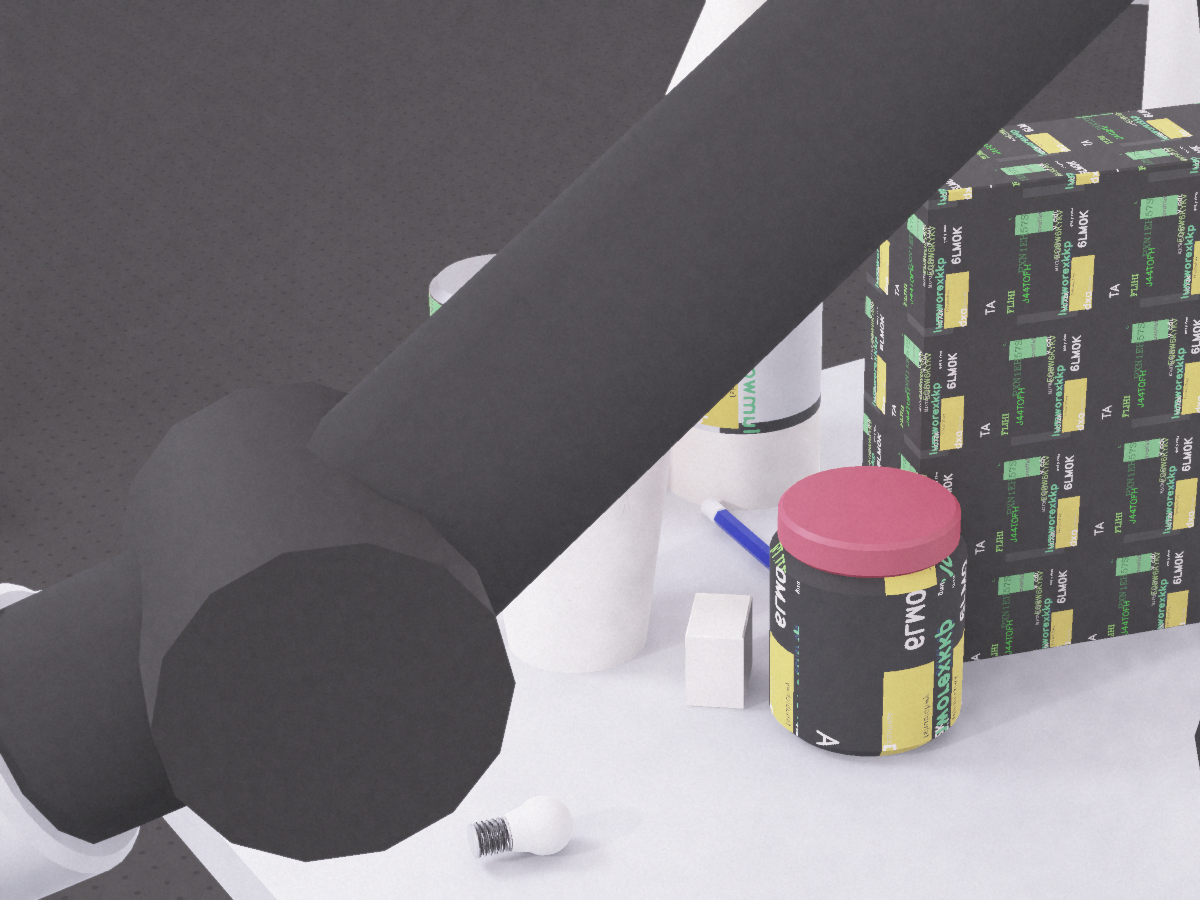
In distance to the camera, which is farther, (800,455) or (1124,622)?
(800,455)

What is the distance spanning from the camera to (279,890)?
1028 millimetres

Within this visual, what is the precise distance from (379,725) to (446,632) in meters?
0.026

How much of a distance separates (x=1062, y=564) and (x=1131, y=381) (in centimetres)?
8.5

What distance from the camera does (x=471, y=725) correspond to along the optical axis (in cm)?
59.9

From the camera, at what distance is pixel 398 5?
4.578 m

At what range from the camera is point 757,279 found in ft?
2.033

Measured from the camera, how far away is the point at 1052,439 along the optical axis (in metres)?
1.132

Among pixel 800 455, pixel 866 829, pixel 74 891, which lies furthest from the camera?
pixel 74 891

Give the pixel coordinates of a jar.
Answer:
[867, 610]

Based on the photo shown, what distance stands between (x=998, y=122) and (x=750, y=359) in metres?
0.083

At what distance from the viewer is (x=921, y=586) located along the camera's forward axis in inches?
42.05

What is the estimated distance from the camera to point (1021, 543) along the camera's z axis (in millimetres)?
1150

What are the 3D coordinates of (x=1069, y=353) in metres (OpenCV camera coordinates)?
(0.191, -0.039, 1.117)

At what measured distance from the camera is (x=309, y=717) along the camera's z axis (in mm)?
589

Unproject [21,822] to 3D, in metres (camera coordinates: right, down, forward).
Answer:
(-0.131, 0.084, 0.619)

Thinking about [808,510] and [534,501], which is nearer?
[534,501]

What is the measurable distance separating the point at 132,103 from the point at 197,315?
0.858 meters
